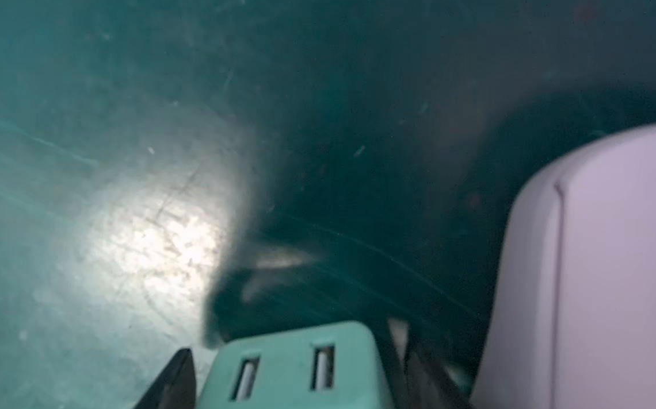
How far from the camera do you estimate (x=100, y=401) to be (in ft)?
0.38

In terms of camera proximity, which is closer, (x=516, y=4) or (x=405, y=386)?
(x=516, y=4)

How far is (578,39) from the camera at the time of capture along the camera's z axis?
74 mm

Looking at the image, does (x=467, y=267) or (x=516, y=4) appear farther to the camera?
(x=467, y=267)

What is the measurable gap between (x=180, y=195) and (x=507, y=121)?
72mm

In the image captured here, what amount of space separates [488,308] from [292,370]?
0.155 feet

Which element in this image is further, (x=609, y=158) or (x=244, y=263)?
(x=244, y=263)

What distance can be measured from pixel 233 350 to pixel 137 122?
0.174ft

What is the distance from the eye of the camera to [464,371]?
0.10 meters

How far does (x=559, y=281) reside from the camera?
0.222 feet

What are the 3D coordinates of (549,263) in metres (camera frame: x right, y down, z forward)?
(0.036, 0.009, 0.068)

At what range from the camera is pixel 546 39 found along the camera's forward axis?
0.07 m

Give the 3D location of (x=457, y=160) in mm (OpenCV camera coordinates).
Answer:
(27, -9, 83)

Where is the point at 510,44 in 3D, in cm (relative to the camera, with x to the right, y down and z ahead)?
(3.4, -2.9, 7.4)

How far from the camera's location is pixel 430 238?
3.54 inches

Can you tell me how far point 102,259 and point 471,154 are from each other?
9.1 centimetres

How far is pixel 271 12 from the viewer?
2.86 inches

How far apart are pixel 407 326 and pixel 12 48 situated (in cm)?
10.8

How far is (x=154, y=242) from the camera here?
3.66 inches

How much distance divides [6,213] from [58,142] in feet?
0.08

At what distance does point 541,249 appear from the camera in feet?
0.23
